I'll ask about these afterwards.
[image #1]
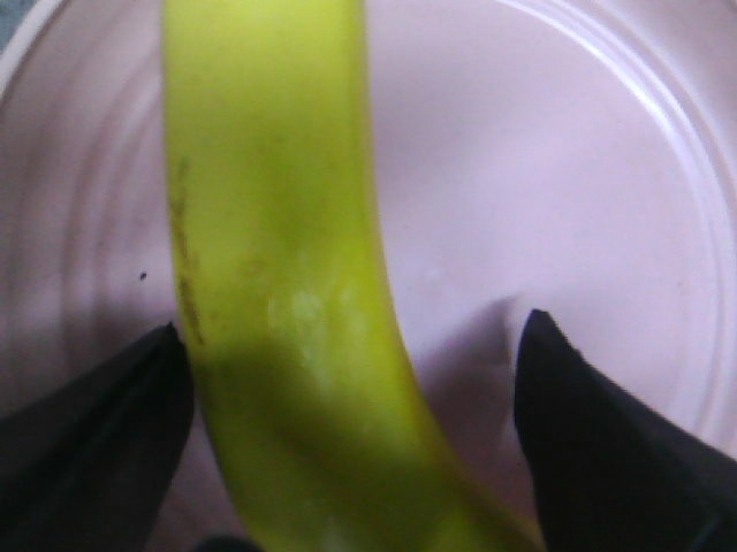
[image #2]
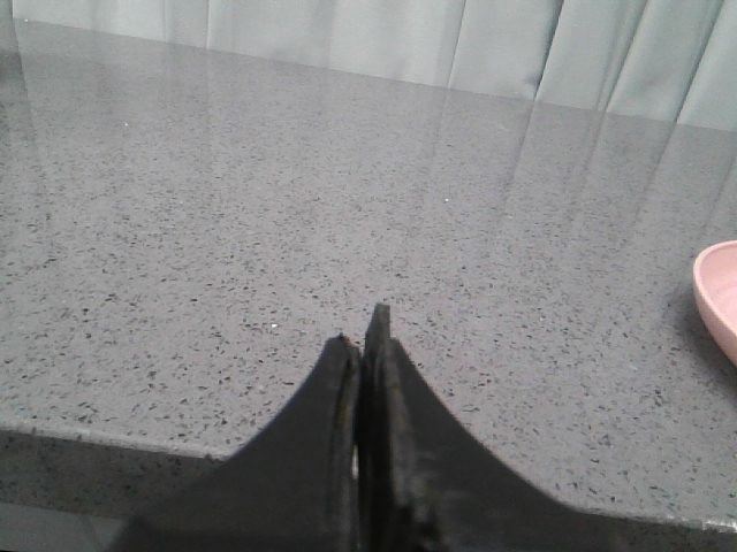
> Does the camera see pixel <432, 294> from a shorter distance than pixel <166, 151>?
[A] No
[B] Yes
B
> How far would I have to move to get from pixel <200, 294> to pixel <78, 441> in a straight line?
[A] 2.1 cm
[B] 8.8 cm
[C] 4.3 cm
B
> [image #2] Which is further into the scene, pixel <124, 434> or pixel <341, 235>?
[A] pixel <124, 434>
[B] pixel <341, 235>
B
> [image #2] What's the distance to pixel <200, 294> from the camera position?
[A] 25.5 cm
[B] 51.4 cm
A
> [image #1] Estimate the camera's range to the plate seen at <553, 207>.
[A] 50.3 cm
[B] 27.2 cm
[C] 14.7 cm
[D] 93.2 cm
C
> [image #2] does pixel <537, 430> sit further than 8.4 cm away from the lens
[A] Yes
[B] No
A
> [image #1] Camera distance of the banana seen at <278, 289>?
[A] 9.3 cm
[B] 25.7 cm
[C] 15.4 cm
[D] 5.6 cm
A
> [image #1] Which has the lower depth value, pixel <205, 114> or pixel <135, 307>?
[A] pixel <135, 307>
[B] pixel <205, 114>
B
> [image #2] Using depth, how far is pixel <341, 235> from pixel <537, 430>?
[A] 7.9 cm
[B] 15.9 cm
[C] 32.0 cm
B
